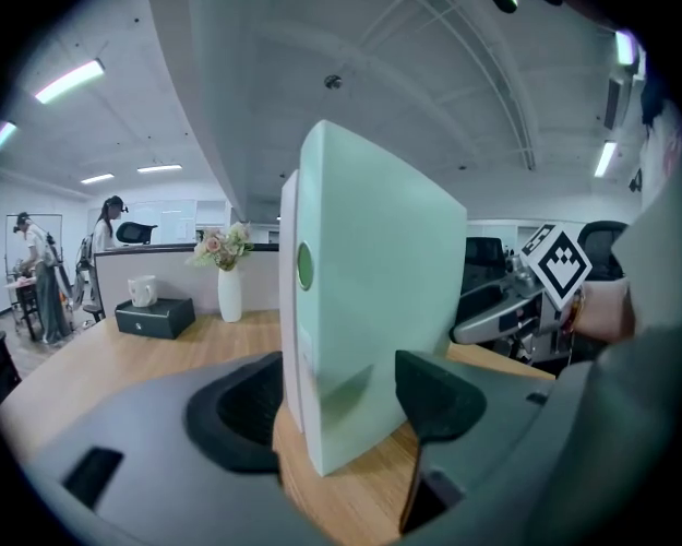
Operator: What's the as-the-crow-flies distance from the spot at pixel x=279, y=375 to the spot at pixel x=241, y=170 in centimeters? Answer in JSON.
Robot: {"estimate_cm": 410.5}
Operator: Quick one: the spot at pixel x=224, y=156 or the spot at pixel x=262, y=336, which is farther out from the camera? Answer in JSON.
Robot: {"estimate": "spot at pixel x=224, y=156"}
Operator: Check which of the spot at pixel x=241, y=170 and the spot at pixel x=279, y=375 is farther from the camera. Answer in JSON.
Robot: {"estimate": "spot at pixel x=241, y=170"}
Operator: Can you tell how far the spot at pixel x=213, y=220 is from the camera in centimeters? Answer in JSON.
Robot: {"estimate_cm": 369.3}
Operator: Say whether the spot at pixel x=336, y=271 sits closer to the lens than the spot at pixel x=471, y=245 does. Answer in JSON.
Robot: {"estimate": true}
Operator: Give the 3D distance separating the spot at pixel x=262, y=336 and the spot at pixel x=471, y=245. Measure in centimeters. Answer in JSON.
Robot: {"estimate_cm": 124.1}
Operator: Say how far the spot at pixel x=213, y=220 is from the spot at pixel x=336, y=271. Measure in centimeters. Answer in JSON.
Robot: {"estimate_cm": 520.7}
